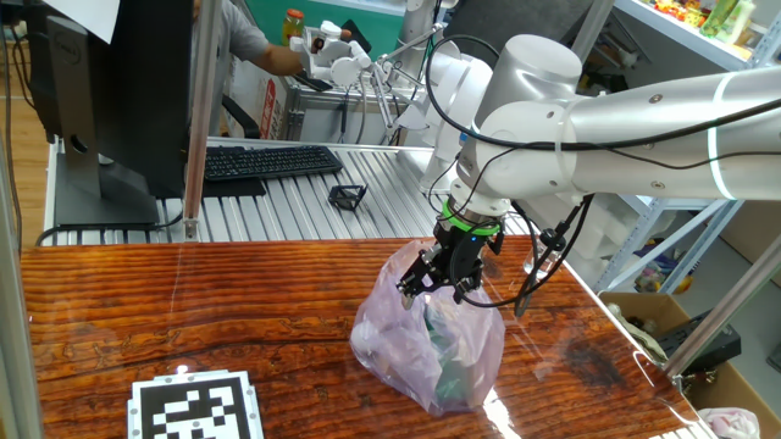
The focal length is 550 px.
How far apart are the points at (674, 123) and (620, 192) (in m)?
0.086
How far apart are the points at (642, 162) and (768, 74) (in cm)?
10.2
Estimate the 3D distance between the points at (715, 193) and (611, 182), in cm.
8.1
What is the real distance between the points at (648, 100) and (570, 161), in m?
0.082
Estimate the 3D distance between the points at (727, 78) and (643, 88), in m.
0.066
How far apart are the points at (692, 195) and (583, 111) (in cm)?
11.4
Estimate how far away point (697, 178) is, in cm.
42.4
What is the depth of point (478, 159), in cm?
58.2
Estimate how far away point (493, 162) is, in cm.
56.4
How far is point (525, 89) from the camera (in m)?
0.638
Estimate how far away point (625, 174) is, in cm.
46.8
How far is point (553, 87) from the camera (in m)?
0.605
